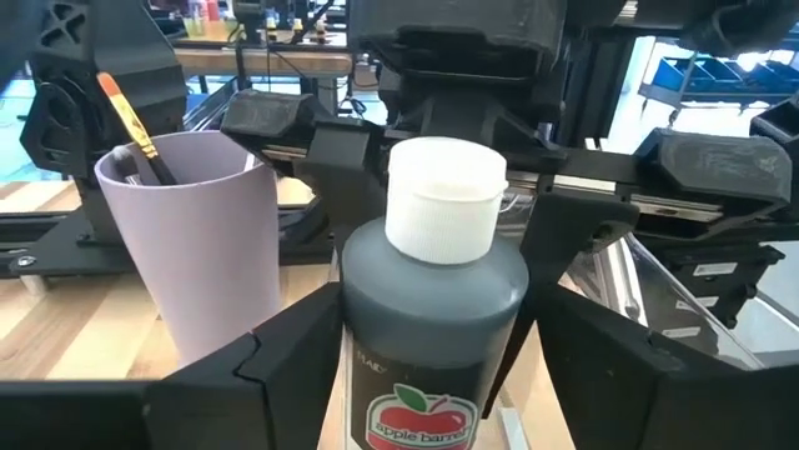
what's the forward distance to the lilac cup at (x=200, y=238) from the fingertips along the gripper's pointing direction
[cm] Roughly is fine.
approx. 6 centimetres
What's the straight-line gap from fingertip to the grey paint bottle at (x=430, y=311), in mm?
approx. 27 millimetres
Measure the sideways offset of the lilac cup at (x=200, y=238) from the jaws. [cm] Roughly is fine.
left 10 centimetres
